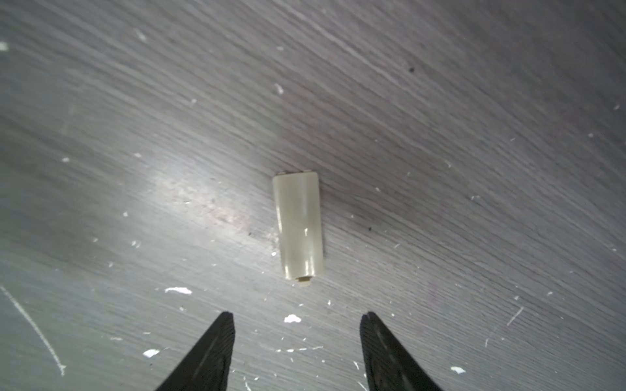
[INFO] small beige cover position in the image: (297, 226)
